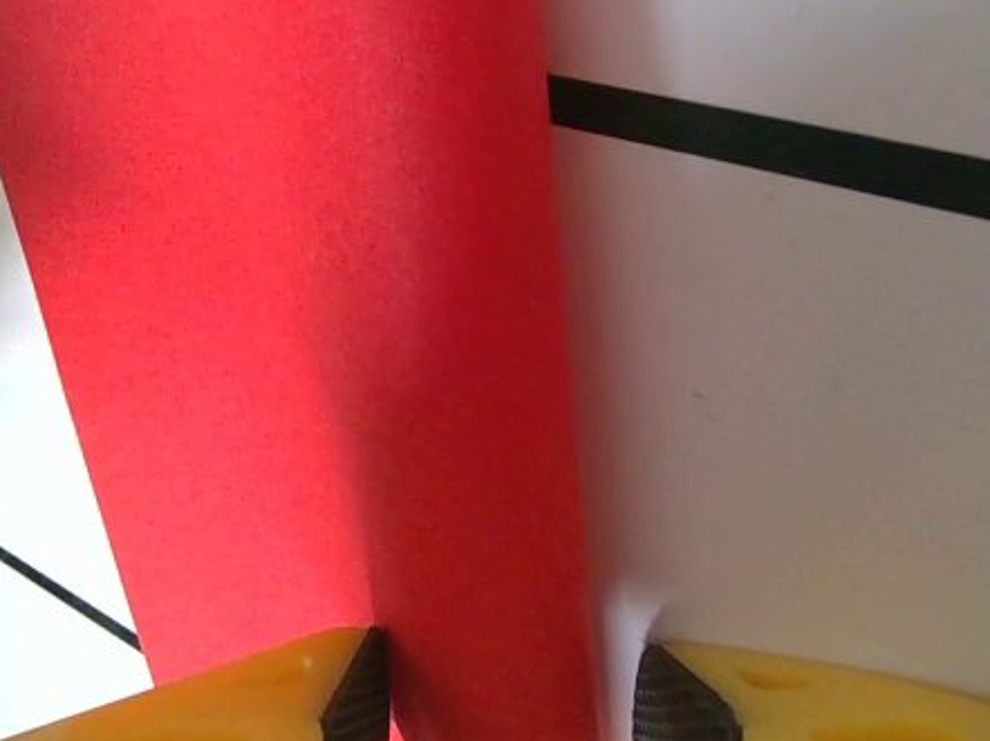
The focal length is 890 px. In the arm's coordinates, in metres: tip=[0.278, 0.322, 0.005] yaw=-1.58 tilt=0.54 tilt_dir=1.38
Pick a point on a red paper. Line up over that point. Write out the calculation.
Red paper: at (247, 12)
Where the gripper would land: (531, 667)
Gap right in the image ≈ -0.024 m
Gap up in the image ≈ 0.065 m
Image right, in the arm's axes = (cos(yaw), sin(yaw)) = (cos(-1.58), sin(-1.58)) = (-0.009, -1.000)
Image up, in the arm's axes = (-sin(yaw), cos(yaw)) = (1.000, -0.009)
Move = gap right · image right + gap up · image up = -0.024 · (-0.009, -1.000) + 0.065 · (1.000, -0.009) = (0.065, 0.023) m
New position = tip + move = (0.278, 0.322) + (0.065, 0.023) = (0.343, 0.345) m
Distance to move = √(0.065² + 0.023²) = 0.069 m
Already lined up (within 0.02 m)? 0.069 ≥ 0.02, so no
